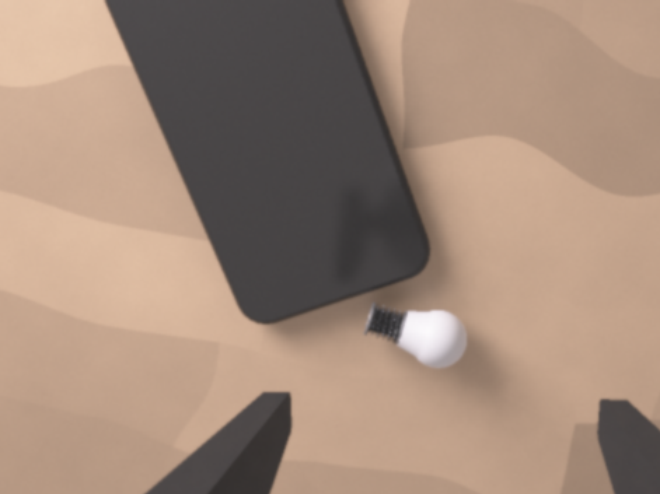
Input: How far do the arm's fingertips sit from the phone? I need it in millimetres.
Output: 101
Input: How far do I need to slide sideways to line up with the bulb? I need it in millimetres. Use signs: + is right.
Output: -8
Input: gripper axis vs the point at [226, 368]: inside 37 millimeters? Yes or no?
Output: no
